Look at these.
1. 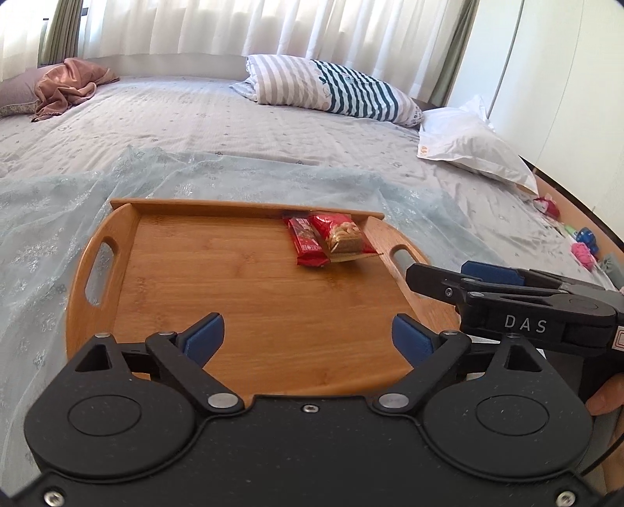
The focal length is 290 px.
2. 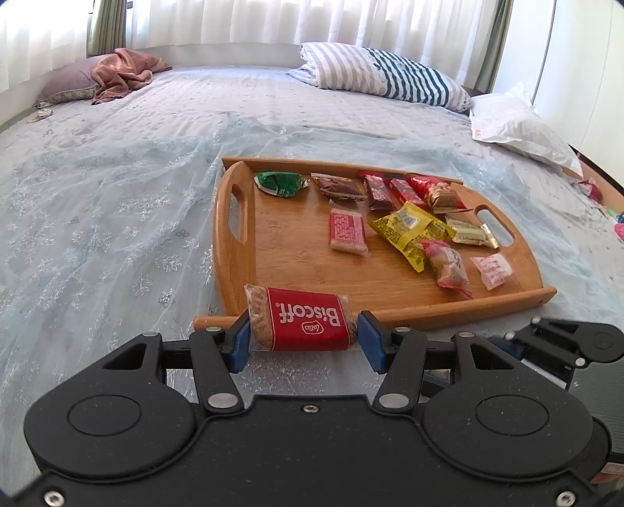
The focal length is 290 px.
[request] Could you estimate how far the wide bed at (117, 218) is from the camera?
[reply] I'd say 26.1 cm.
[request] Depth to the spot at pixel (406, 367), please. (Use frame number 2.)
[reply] That's 7.4 cm.
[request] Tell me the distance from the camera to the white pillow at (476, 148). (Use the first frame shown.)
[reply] Maybe 88.9 cm.
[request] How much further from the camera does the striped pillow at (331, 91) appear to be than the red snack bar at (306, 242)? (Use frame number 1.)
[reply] Close to 79.0 cm.
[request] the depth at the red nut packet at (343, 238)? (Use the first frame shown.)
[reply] About 32.0 cm.
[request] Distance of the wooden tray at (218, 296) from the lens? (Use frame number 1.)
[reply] It's roughly 25.2 cm from the lens.
